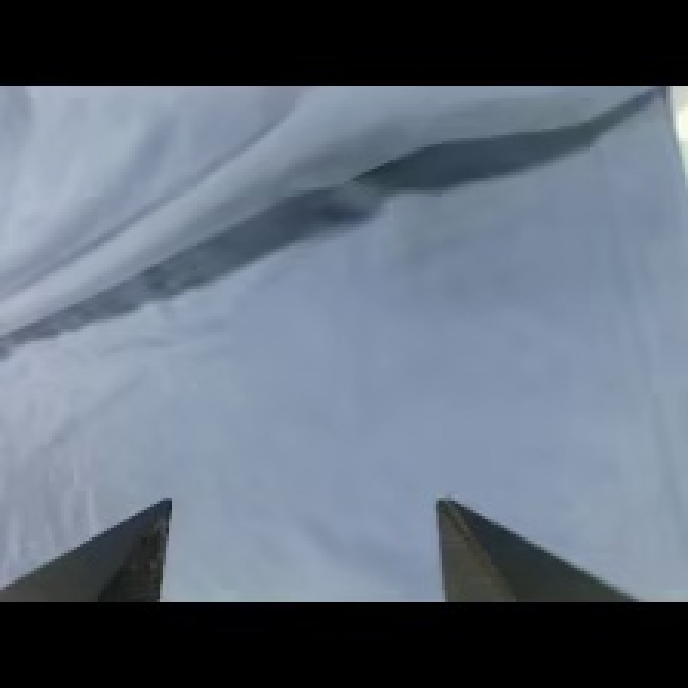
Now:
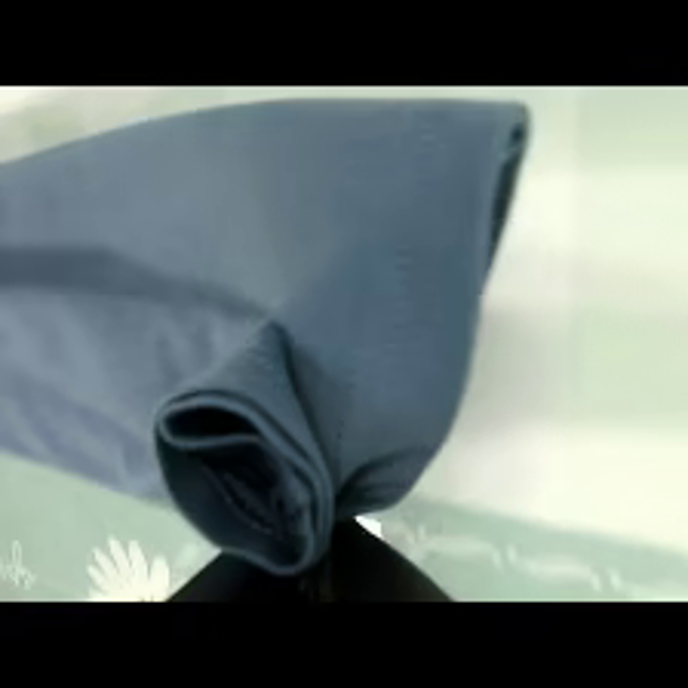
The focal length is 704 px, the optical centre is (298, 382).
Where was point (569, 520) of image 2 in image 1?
out of view
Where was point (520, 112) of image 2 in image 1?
out of view
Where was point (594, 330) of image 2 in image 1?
out of view
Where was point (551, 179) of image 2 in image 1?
out of view
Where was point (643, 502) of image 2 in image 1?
out of view
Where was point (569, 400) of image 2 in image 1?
out of view
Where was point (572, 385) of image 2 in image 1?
out of view
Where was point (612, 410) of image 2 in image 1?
out of view
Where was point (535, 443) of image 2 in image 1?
out of view
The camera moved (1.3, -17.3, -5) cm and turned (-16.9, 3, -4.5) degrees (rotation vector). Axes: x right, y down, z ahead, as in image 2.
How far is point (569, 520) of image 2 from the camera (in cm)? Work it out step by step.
In image 1: out of view, so can't triangulate
Depth by eye ≈ 23.6 cm
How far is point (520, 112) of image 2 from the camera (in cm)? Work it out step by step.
In image 1: out of view, so can't triangulate
Depth by eye ≈ 19.0 cm
